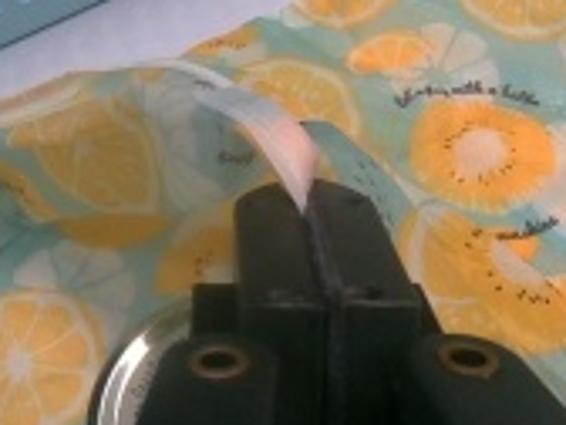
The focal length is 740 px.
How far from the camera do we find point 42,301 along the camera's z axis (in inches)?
8.71

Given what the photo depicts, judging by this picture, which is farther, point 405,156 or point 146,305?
point 405,156

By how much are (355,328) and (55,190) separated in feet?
0.479

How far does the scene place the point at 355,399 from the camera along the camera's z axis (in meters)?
0.084

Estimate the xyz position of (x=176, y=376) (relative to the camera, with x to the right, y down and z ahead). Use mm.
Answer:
(-11, 16, 72)

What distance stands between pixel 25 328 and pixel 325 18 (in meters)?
0.162

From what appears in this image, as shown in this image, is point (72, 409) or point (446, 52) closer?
point (72, 409)

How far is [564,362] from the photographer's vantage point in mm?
207

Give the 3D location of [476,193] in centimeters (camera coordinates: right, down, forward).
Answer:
(6.2, -0.6, 24.1)

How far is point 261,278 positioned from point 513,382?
0.105ft

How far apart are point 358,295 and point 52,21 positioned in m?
0.248

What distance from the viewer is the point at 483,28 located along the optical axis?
271mm

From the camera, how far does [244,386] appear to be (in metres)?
0.071

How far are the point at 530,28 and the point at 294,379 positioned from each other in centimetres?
21.9

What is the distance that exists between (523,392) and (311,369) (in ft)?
0.080

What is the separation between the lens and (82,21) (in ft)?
0.977

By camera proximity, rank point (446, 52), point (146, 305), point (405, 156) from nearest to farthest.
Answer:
point (146, 305) < point (405, 156) < point (446, 52)

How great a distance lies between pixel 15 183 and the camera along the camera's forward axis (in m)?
0.209

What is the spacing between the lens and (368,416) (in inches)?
3.31

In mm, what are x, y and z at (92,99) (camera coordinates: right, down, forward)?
(-48, -28, 181)

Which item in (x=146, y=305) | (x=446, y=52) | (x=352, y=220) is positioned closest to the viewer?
(x=352, y=220)

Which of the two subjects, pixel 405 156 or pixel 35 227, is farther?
pixel 405 156

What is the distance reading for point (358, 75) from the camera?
0.876 feet
